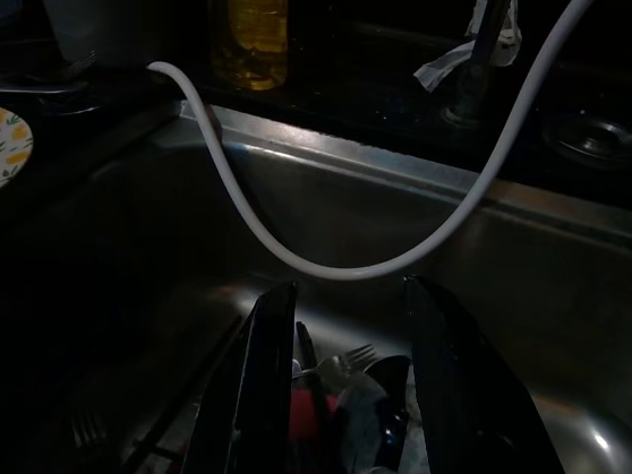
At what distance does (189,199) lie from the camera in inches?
16.54

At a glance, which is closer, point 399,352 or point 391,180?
point 391,180

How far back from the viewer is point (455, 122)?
1.227 ft

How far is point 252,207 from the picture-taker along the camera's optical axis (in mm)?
423

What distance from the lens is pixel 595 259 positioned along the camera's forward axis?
32.5 centimetres

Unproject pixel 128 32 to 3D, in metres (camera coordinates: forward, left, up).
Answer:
(0.404, 0.171, 0.187)

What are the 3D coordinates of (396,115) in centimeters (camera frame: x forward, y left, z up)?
(38.9, -6.9, 10.5)

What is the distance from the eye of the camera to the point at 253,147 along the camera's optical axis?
39.9 cm

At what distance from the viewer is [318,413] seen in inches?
16.14

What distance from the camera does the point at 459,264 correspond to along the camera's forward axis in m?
0.370

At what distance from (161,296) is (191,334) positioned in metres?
0.050

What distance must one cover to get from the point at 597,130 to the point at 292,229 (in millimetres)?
267

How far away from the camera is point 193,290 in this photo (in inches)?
18.55

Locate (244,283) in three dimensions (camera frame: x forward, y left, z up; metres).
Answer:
(0.475, 0.075, -0.048)

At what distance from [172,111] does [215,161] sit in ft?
0.253

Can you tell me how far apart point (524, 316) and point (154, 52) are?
1.341 feet

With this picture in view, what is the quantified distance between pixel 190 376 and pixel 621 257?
380 mm

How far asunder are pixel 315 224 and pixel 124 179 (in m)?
0.167

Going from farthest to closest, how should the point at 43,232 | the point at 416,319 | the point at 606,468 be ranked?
the point at 606,468 > the point at 43,232 > the point at 416,319

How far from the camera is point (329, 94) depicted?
0.418 metres

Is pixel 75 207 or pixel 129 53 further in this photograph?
pixel 129 53

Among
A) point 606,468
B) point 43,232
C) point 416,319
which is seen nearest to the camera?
point 416,319
